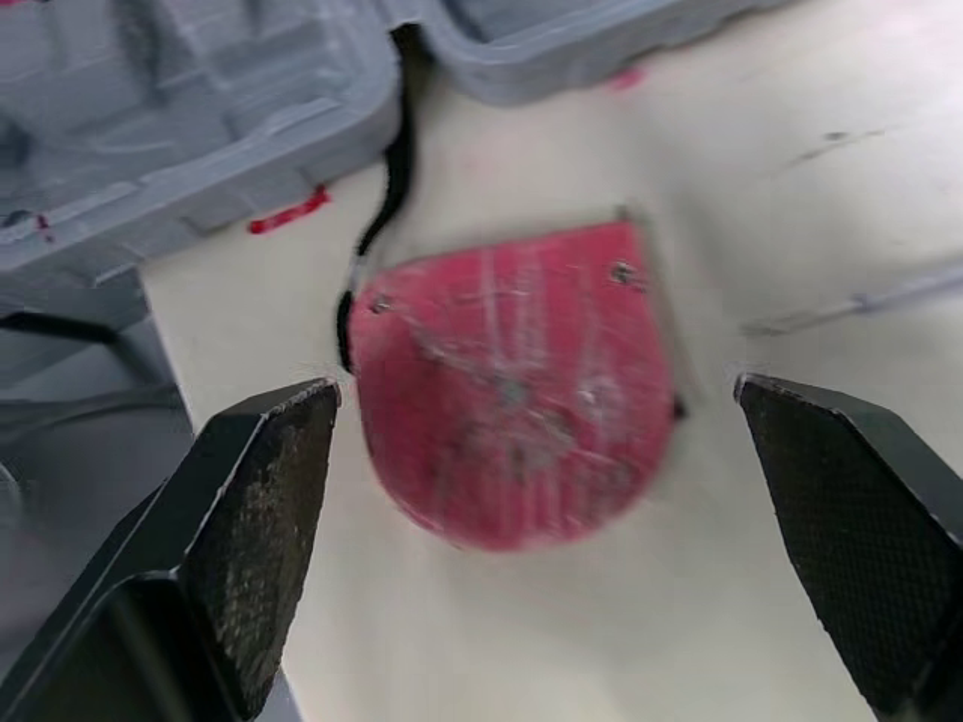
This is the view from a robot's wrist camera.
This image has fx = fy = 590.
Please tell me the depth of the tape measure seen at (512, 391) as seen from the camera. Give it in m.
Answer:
0.107
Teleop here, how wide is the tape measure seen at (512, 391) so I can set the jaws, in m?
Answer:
0.058
